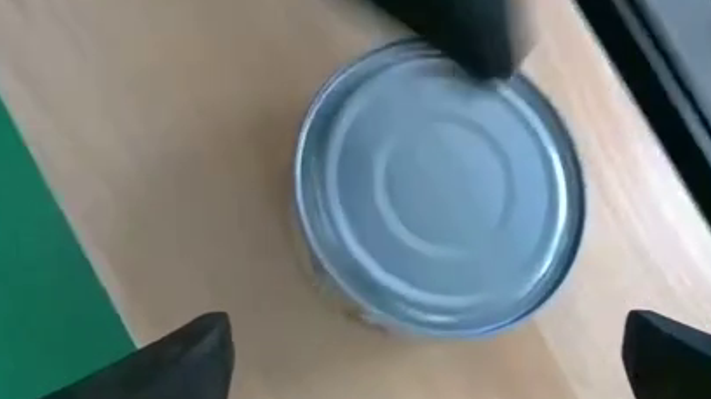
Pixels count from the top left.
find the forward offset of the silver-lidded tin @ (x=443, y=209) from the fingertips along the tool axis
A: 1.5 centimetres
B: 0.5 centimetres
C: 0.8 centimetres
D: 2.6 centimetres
D
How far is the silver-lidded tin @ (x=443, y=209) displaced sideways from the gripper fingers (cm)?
right by 0.5 centimetres
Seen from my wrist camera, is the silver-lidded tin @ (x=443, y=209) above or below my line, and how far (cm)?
up by 1.7 centimetres
